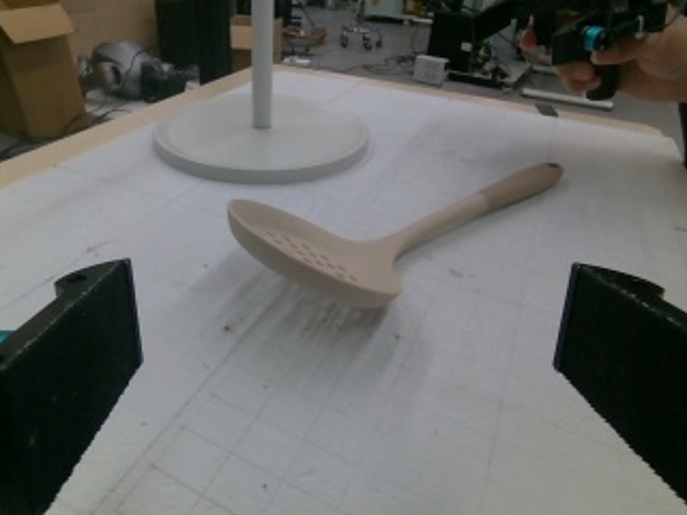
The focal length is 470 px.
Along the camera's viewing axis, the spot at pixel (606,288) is 0.085 metres out.
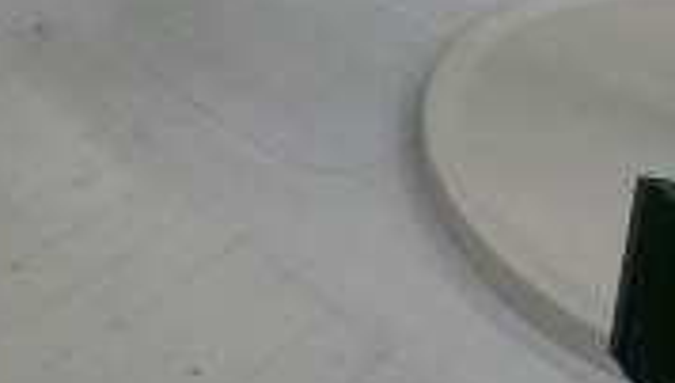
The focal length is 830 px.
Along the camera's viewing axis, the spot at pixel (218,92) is 0.313 metres out.
